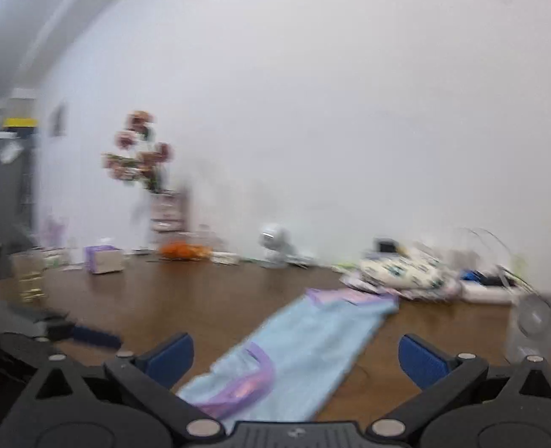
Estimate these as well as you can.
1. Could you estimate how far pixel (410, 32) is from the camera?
Approximately 0.694 m.
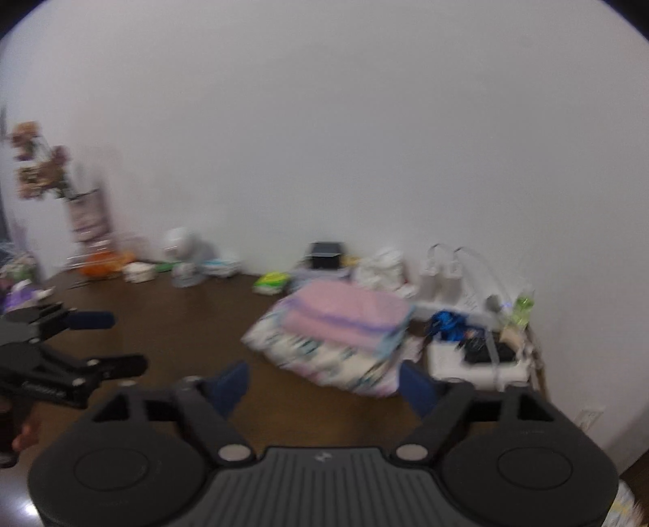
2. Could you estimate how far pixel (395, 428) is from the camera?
Approximately 0.304 m.
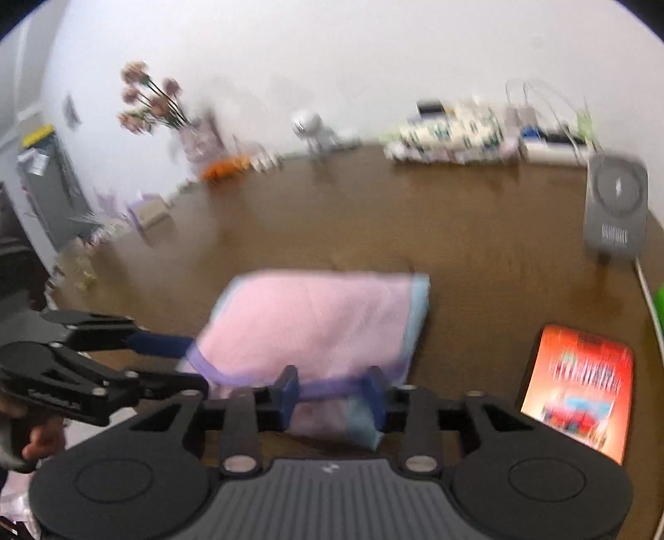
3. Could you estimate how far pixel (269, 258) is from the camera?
Approximately 0.343 m.
